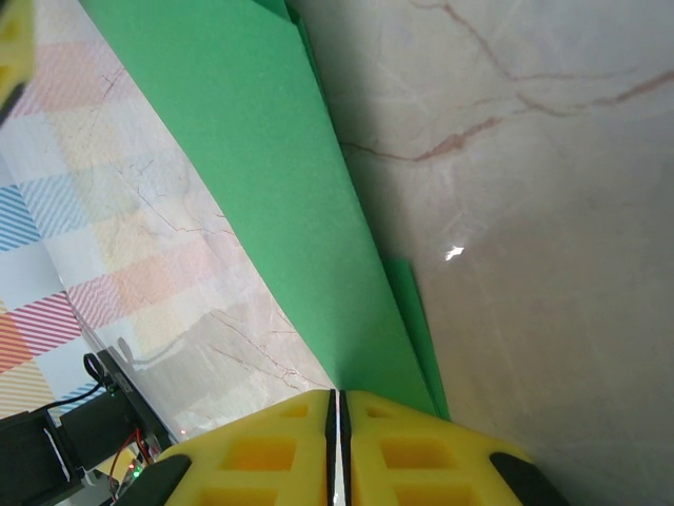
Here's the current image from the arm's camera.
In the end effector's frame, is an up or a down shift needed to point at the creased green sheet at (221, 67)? It's up in the gripper's frame.
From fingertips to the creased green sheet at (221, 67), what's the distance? Estimated at 7.5 centimetres.
